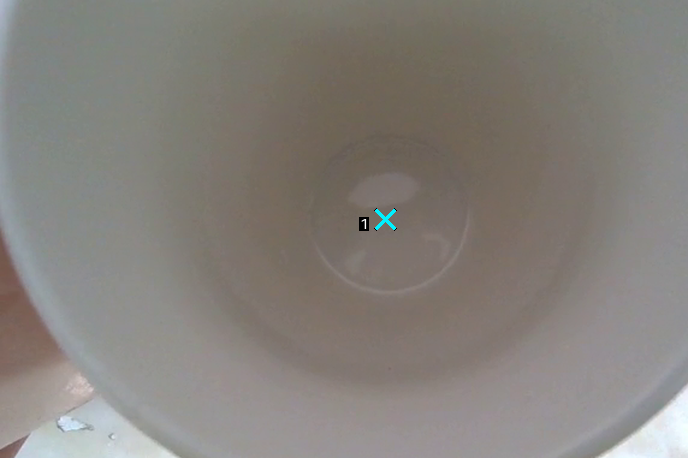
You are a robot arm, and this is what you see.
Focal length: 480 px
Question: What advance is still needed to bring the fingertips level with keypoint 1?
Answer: 5.8 centimeters

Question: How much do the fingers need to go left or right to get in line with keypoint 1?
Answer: Right by 0.1 centimeters

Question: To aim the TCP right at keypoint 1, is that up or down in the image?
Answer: Up

